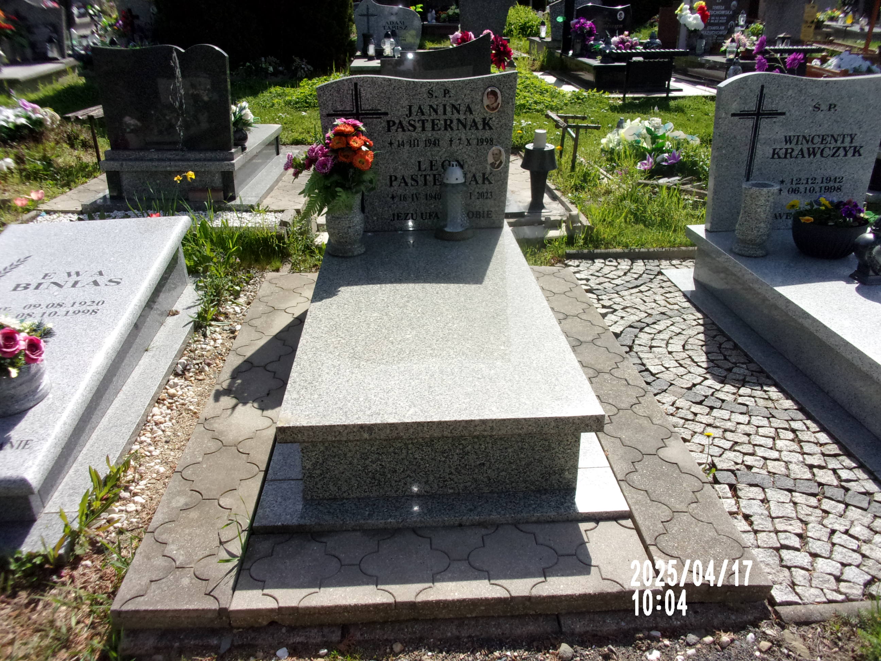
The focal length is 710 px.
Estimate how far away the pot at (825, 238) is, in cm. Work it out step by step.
Endpoints: (792, 223), (866, 231)
Physical size ≈ 32.2 cm
Apparent size = √((866 - 792)² + (231 - 223)²) = 74 px
Depth = focal length × physical size / apparent size = 710 × 32.2 / 74 = 308.9 cm
